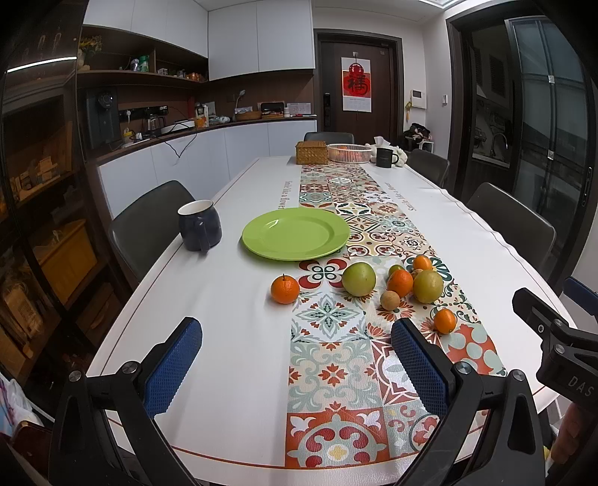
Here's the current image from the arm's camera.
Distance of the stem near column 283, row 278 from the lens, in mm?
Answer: 317 mm
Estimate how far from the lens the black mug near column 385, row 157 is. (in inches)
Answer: 40.2 in
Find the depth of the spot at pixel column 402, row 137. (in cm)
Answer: 210.8 cm
